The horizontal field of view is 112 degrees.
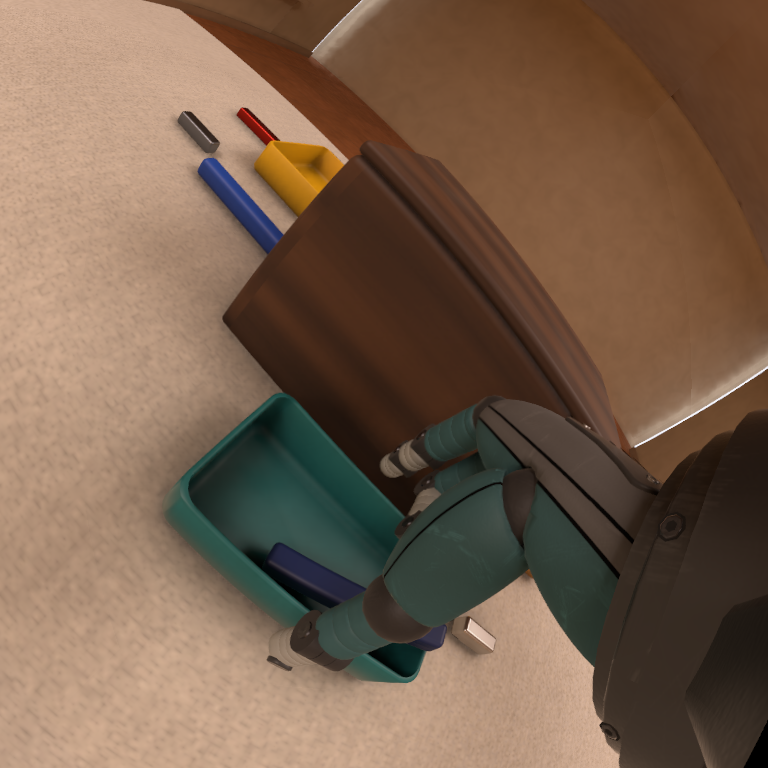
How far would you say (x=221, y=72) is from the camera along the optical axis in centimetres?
41.8

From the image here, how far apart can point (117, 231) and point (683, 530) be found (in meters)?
0.28

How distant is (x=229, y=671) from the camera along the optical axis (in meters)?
0.13

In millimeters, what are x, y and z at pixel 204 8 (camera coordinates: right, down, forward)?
(-2121, -4437, 2737)

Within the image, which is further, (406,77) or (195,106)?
(406,77)

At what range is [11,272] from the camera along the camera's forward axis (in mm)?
129

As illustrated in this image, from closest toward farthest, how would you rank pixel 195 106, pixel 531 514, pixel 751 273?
pixel 531 514 → pixel 195 106 → pixel 751 273

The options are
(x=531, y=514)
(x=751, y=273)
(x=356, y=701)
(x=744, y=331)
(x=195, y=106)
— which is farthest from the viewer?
(x=744, y=331)

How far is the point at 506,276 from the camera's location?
0.608 ft

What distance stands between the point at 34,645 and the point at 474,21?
23.851 feet

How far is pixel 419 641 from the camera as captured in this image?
0.500ft

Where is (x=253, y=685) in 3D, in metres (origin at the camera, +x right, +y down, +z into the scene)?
(-0.057, 0.131, 0.128)

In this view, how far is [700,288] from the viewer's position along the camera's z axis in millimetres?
4860

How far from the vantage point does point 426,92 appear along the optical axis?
199.05 inches

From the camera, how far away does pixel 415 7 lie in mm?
4294

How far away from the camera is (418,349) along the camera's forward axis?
0.19 meters

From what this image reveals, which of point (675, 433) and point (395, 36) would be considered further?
point (675, 433)

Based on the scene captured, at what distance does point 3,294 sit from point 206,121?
1.018ft

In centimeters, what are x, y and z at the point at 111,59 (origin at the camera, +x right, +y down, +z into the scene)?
(-30.6, -36.5, 25.3)

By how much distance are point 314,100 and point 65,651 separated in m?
4.70

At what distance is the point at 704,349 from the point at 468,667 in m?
7.54

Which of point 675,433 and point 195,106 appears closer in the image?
point 195,106

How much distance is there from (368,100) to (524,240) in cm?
354.4
